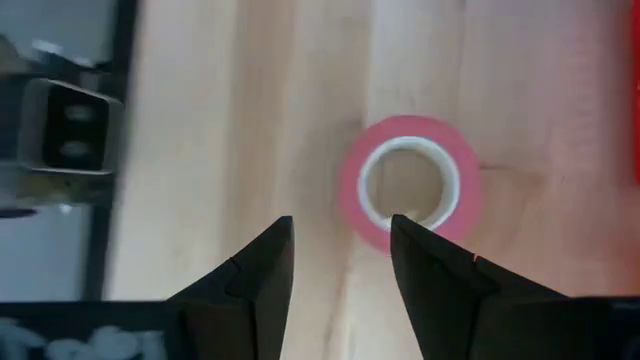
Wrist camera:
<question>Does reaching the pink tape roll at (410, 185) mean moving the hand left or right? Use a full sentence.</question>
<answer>Relative to my fingers, the pink tape roll at (410, 185) is on my right.</answer>
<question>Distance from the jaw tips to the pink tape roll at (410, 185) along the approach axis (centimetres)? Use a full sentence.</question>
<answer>Only counting the approach direction, the pink tape roll at (410, 185) is forward of the fingertip plane by 5.8 centimetres.</answer>
